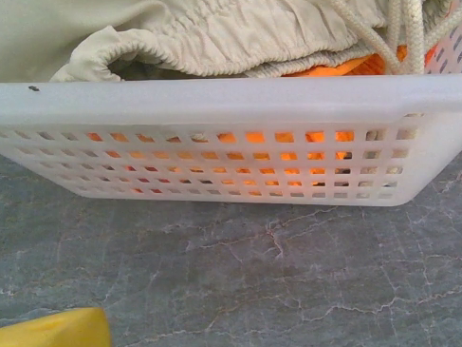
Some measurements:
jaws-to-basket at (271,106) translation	5 mm left; 45 mm up; 30 mm forward
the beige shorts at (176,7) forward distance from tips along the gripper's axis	94 mm
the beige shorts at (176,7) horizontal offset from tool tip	46 mm left
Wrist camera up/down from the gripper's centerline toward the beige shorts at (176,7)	up
